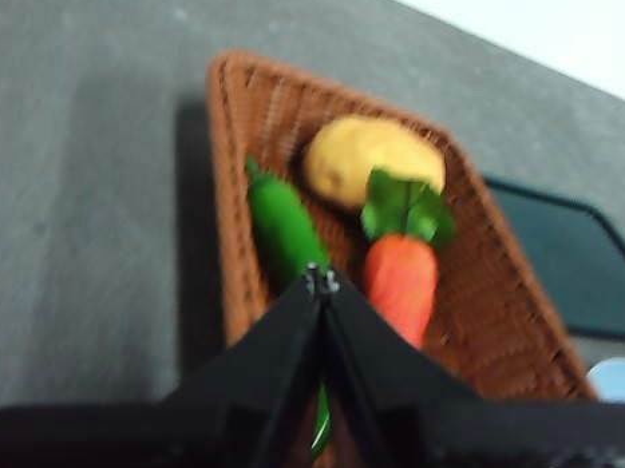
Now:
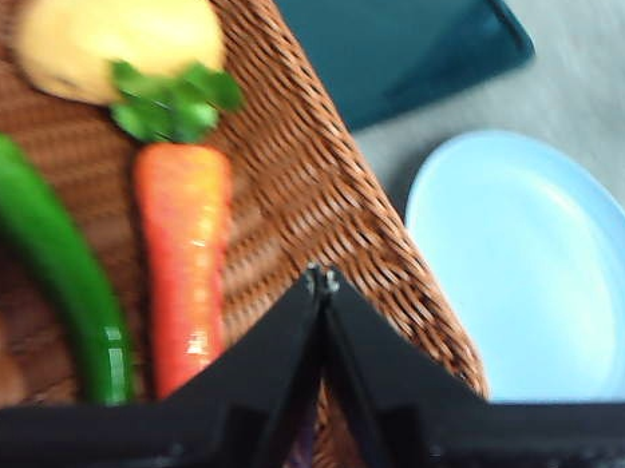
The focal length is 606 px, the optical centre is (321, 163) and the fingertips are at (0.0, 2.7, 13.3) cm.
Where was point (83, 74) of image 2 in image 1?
[352, 171]
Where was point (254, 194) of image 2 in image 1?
[446, 324]
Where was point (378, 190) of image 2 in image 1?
[563, 337]
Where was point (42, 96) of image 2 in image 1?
[309, 198]
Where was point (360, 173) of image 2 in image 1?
[548, 315]
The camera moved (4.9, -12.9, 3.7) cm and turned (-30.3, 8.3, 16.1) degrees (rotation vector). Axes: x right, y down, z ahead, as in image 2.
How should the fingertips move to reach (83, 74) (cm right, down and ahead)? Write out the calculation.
In image 1: (352, 171)
Lens distortion: small
Corrected for the turn = (352, 171) rotated by (30.3, -8.3, -16.1) degrees = (212, -174)
Disparity in y = -174 - 74 = -248 px
Pixels from centre = -174 - 163 = -337 px
Depth = (focal length * move down - pixels from centre * move ahead) / disparity = (606 * (-12.9) - (-337) * 3.7) / (-248) = (-7817.4 - (-1246.9)) / (-248) = -6570.5 / (-248) = 26.5 cm
Right of the camera = (x - centre x) * depth / focal length = (83 - 321) * 26.5 / 606 = -10.4 cm
Down from the camera = (y - centre y) * depth / focal length = (74 - 163) * 26.5 / 606 = -3.9 cm
Offset = (right, down, depth) - fingertips = (-10.4, -3.9, 26.5) - (0.0, 2.7, 13.3) = (-10.4, -6.6, 13.2) cm
Between the fingers? no
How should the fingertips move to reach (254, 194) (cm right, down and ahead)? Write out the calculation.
In image 1: (446, 324)
Lens distortion: small
Corrected for the turn = (446, 324) rotated by (30.3, -8.3, -16.1) degrees = (350, -29)
Disparity in y = -29 - 194 = -223 px
Pixels from centre = -29 - 163 = -192 px
Depth = (focal length * move down - pixels from centre * move ahead) / disparity = (606 * (-12.9) - (-192) * 3.7) / (-223) = (-7817.4 - (-710.4)) / (-223) = -7107 / (-223) = 31.9 cm
Right of the camera = (x - centre x) * depth / focal length = (254 - 321) * 31.9 / 606 = -3.5 cm
Down from the camera = (y - centre y) * depth / focal length = (194 - 163) * 31.9 / 606 = 1.6 cm
Offset = (right, down, depth) - fingertips = (-3.5, 1.6, 31.9) - (0.0, 2.7, 13.3) = (-3.5, -1.1, 18.6) cm
Between the fingers? no
